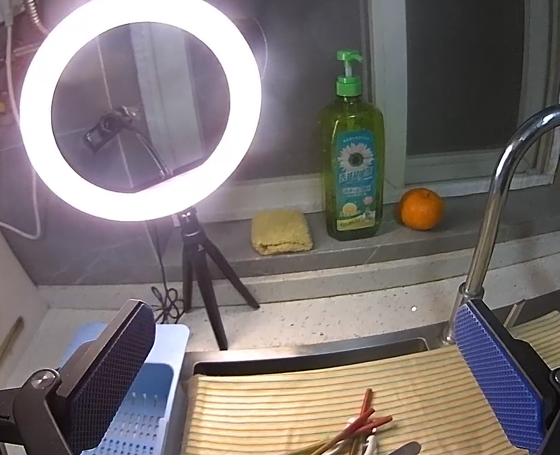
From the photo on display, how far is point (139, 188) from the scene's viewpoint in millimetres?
377

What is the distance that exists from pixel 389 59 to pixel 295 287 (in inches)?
15.07

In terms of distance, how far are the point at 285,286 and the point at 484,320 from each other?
456 millimetres

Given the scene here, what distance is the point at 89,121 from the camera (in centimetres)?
38.6

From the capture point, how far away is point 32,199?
1.544 ft

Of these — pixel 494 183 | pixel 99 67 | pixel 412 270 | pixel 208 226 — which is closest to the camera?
pixel 494 183

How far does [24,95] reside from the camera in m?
0.266

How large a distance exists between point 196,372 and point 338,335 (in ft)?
0.678

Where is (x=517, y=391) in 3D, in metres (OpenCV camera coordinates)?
(0.055, 0.040, 0.064)

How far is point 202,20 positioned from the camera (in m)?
0.281

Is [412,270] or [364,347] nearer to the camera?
[364,347]

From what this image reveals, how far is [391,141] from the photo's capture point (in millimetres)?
561

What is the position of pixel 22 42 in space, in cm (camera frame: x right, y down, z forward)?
(-33.3, -22.2, 31.9)

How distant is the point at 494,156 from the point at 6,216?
0.909m

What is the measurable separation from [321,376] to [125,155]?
357mm

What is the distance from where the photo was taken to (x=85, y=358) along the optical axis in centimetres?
8.0

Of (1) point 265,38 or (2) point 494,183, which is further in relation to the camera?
(1) point 265,38

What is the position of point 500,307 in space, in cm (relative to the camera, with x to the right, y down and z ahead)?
(33.3, 12.9, 45.9)

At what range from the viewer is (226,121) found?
358mm

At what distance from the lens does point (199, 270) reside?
453 mm

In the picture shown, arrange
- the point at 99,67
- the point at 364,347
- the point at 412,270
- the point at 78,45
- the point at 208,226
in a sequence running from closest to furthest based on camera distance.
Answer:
the point at 78,45 < the point at 99,67 < the point at 364,347 < the point at 412,270 < the point at 208,226

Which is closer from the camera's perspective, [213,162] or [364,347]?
[213,162]

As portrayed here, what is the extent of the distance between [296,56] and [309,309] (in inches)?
15.31
